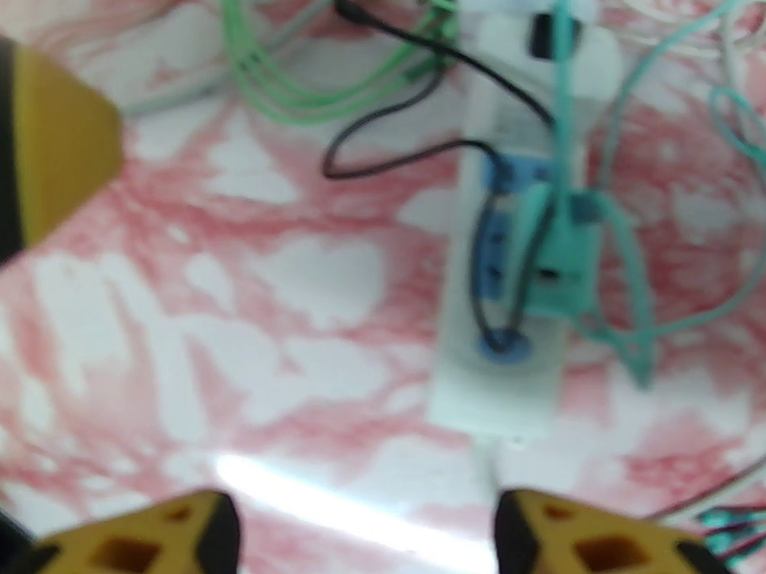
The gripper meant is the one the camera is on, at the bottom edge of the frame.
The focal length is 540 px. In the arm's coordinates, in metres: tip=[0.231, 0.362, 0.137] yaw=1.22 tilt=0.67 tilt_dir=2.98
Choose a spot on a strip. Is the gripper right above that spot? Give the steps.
Strip: at (499, 369)
Spot straight below the gripper: (422, 428)
Offset right in the image ≈ 0.031 m
Offset up in the image ≈ 0.026 m
Image right, in the arm's axes = (cos(yaw), sin(yaw)) = (cos(1.22), sin(1.22)) = (0.344, 0.939)
Image up, in the arm's axes = (-sin(yaw), cos(yaw)) = (-0.939, 0.344)
Move = offset right × image right + offset up × image up = 0.031 × (0.344, 0.939) + 0.026 × (-0.939, 0.344) = (-0.014, 0.038) m
New position = tip + move = (0.231, 0.362) + (-0.014, 0.038) = (0.217, 0.400) m
Length of the move = √((-0.014)² + 0.038²) = 0.040 m
Lined up (within 0.02 m)? 0.040 ≥ 0.02, so no
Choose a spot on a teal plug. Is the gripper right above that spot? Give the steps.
Teal plug: at (568, 257)
Spot straight below the gripper: (422, 428)
Offset right in the image ≈ 0.050 m
Offset up in the image ≈ 0.060 m
Image right, in the arm's axes = (cos(yaw), sin(yaw)) = (cos(1.22), sin(1.22)) = (0.344, 0.939)
Image up, in the arm's axes = (-sin(yaw), cos(yaw)) = (-0.939, 0.344)
Move = offset right × image right + offset up × image up = 0.050 × (0.344, 0.939) + 0.060 × (-0.939, 0.344) = (-0.039, 0.068) m
New position = tip + move = (0.231, 0.362) + (-0.039, 0.068) = (0.192, 0.430) m
Length of the move = √((-0.039)² + 0.068²) = 0.078 m
Lined up (within 0.02 m)? 0.078 ≥ 0.02, so no
